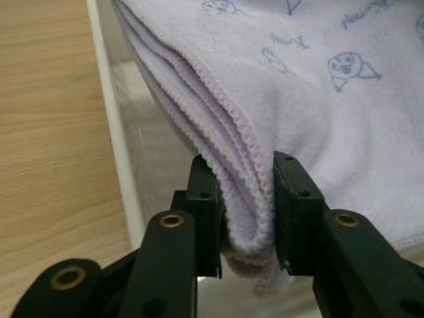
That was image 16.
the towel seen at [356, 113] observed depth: 15.4 cm
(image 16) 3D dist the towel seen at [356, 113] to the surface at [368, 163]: 3.0 cm
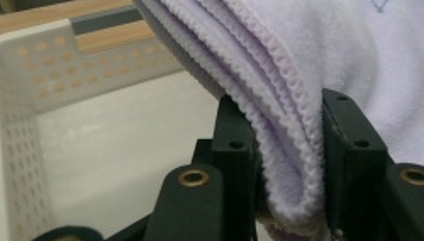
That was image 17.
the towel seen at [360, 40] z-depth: 12.6 cm
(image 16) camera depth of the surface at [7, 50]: 28.7 cm
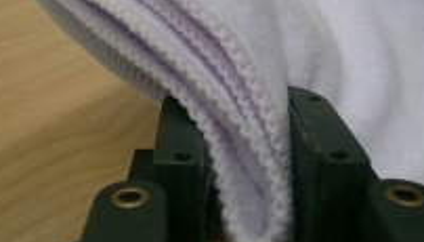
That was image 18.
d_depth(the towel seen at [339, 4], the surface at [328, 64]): 3.0 cm
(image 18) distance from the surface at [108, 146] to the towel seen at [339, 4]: 15.6 cm
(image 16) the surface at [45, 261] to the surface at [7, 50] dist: 22.8 cm
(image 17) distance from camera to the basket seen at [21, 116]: 31.0 cm
